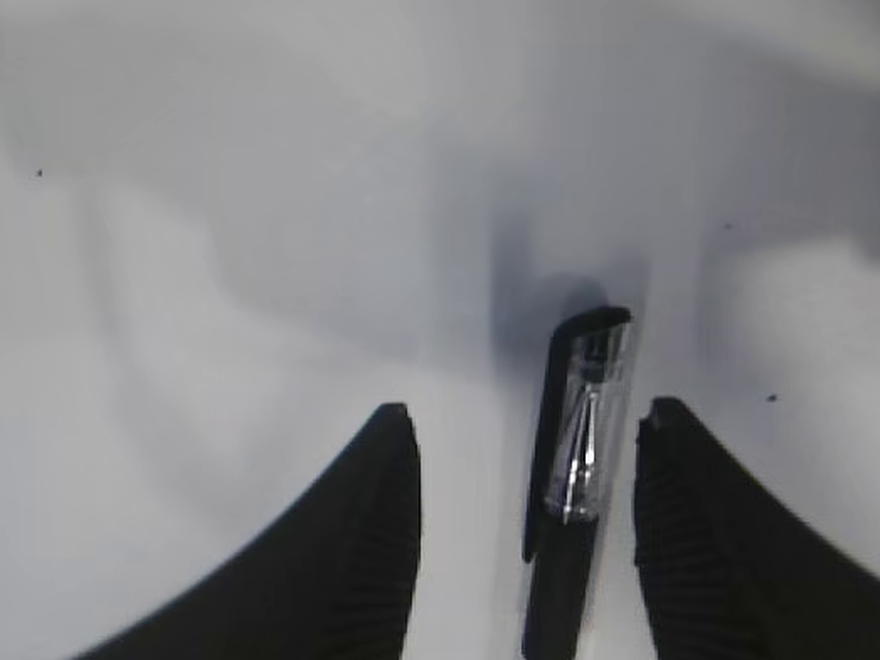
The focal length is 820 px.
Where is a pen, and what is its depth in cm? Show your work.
Pixel: (581, 435)
Endpoints: (529, 489), (606, 501)
Size in the image = √((606 - 529)² + (501 - 489)²) = 78 px
Real size ≈ 1.4 cm
Distance from the camera = focal length · real size / size in the image = 820 · 1.4 / 78 = 14.7 cm
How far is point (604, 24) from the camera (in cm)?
13.0
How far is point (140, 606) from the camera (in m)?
0.18
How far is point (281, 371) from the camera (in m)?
0.16
